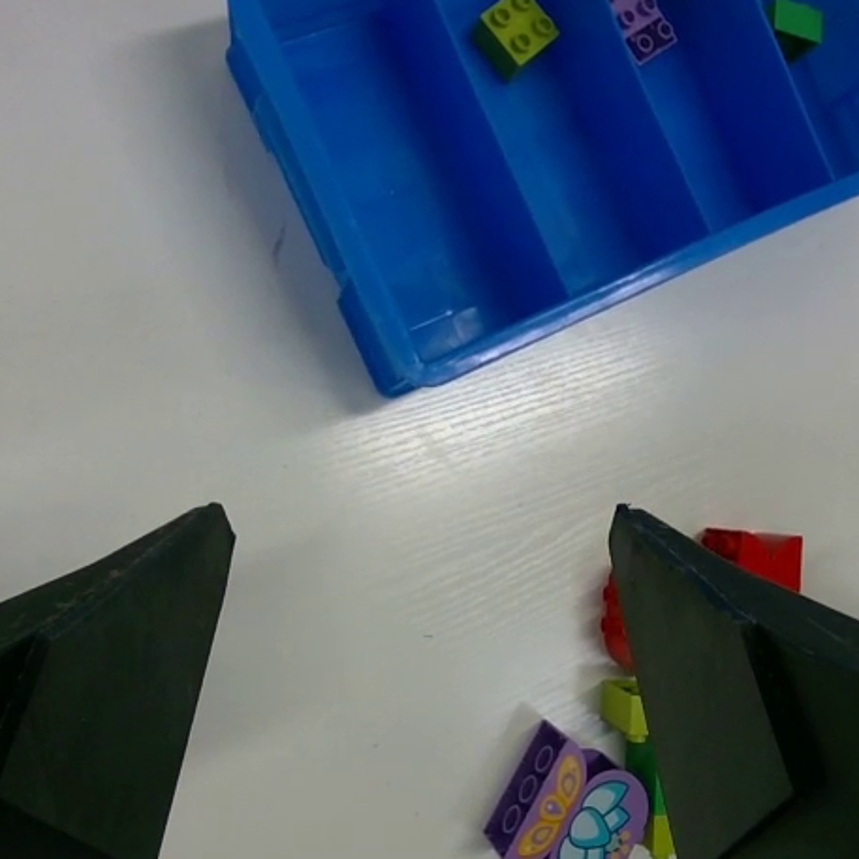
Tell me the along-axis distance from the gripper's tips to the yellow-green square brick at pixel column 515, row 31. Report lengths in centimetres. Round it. 32 centimetres
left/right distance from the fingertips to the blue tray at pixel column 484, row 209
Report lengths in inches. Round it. Right: 1 inch
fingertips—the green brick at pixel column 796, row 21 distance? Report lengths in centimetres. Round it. 41 centimetres
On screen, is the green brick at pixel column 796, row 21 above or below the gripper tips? Above
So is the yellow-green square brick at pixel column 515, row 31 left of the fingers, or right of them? Right
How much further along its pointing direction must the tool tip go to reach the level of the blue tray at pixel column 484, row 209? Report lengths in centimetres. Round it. 24 centimetres
